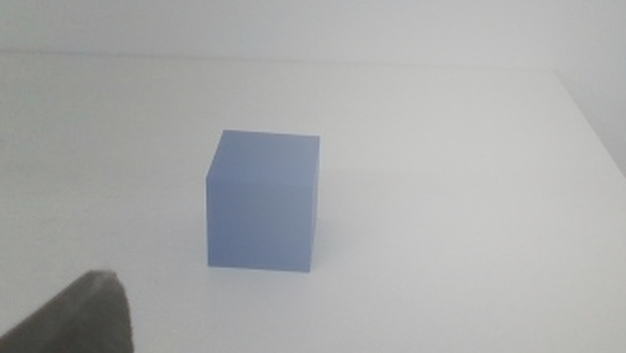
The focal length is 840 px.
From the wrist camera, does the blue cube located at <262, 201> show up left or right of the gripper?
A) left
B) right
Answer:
A)
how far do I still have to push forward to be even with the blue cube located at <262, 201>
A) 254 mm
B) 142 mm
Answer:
A)
